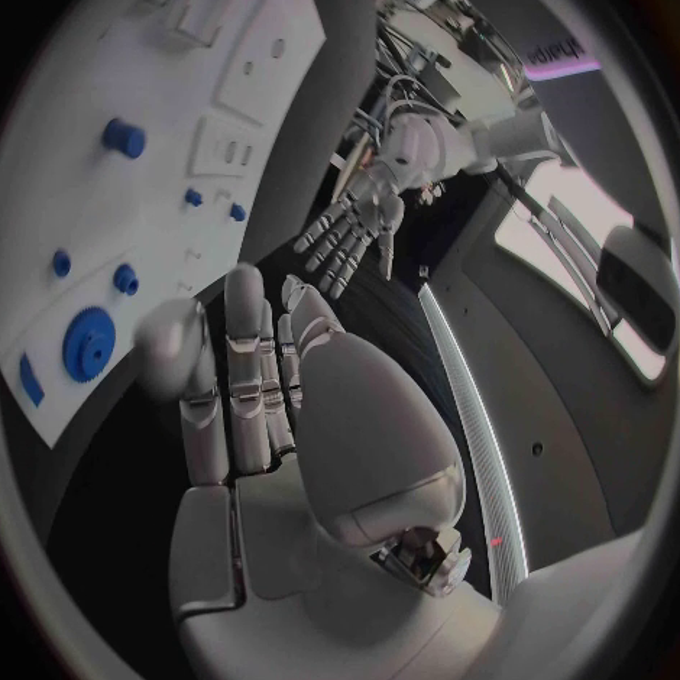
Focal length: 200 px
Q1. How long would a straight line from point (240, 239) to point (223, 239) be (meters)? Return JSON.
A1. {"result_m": 0.055}

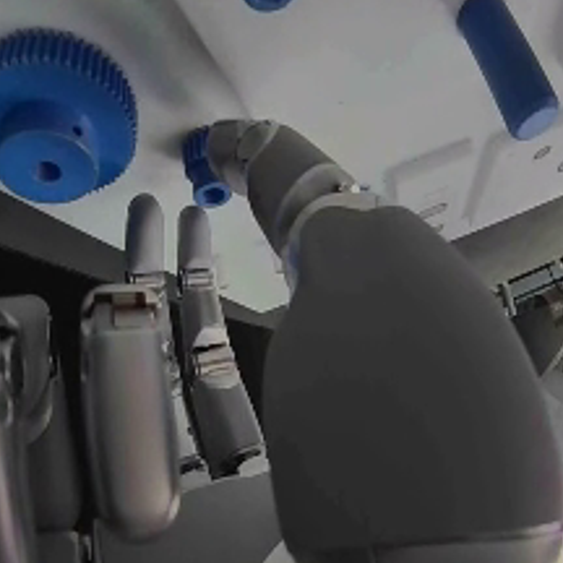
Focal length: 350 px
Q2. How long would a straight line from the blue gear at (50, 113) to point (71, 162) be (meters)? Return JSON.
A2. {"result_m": 0.016}

